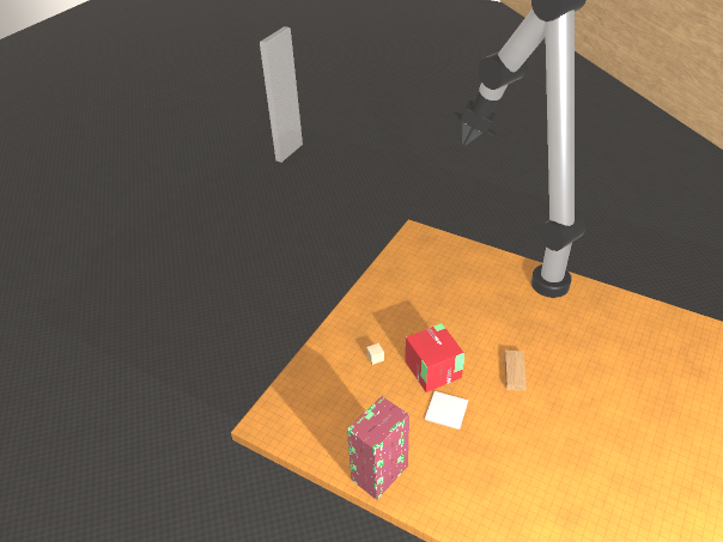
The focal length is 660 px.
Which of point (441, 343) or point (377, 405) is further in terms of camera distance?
point (441, 343)

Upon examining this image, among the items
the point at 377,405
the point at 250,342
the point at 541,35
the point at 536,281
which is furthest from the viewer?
the point at 250,342

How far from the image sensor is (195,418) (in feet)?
8.038

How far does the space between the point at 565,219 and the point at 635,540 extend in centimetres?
64.4

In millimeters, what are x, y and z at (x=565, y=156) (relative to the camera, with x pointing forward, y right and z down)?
(1346, 417, -234)

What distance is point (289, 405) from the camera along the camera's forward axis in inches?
53.25

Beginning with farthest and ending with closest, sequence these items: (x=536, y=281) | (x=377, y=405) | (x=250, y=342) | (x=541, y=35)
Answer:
(x=250, y=342) > (x=536, y=281) > (x=541, y=35) > (x=377, y=405)

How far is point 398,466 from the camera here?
119.8cm

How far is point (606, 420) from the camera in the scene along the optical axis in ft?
4.264

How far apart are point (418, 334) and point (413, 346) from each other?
34 mm

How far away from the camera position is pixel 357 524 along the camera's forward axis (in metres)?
2.127

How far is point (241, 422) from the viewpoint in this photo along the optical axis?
4.346 feet

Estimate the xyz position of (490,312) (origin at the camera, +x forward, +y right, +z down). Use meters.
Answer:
(1.524, 0.297, 0.097)

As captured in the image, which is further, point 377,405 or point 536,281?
point 536,281

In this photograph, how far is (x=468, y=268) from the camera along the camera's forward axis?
1.636 meters

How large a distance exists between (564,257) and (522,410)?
378 mm

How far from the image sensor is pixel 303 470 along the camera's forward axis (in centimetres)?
124.6

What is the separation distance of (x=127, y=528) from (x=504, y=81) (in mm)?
1786

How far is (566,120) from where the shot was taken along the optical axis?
4.284ft

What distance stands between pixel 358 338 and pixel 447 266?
319 millimetres

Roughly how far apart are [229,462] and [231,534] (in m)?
0.261

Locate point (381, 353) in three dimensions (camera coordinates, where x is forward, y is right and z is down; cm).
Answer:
(141.0, 4.2, 17.6)
